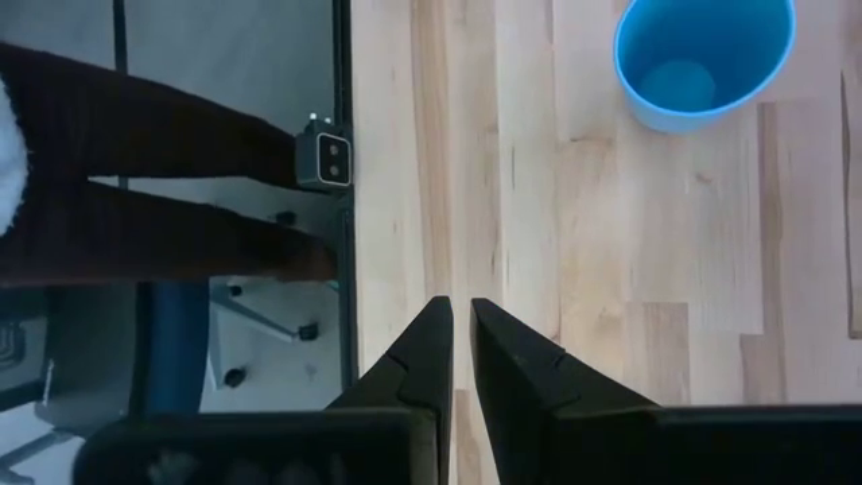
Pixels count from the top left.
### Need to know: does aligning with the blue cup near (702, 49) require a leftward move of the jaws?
Nope.

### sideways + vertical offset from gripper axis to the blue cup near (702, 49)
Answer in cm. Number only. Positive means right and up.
(17.1, 7.4)

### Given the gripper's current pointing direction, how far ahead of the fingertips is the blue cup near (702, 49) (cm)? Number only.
22.0

